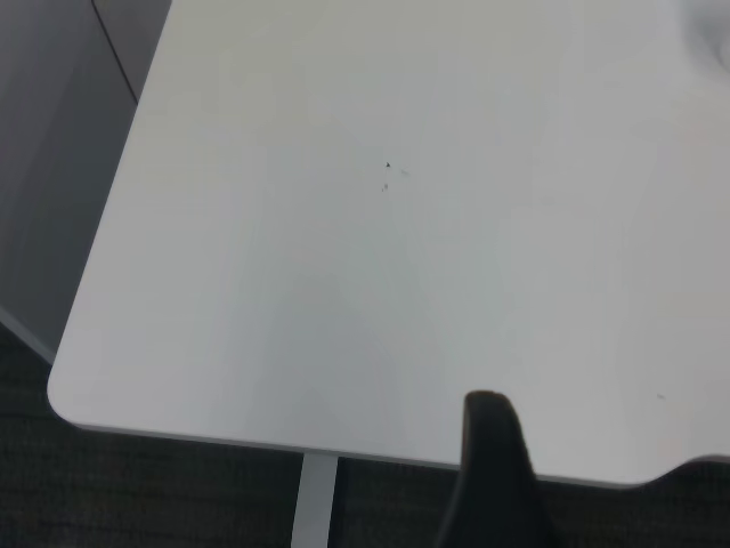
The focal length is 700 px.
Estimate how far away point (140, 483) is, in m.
1.311
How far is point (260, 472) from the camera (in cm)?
131.7
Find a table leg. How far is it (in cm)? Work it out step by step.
Position in the image: (310, 531)
Edge pixels: (298, 500), (331, 504)
Size in the image = sqrt((331 - 298)^2 + (504 - 500)^2) = 33 px
Real size: about 5.8 cm
Distance from the camera = focal length * real size / size in the image = 700 * 5.8 / 33 = 123.0 cm
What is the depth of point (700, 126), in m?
0.576
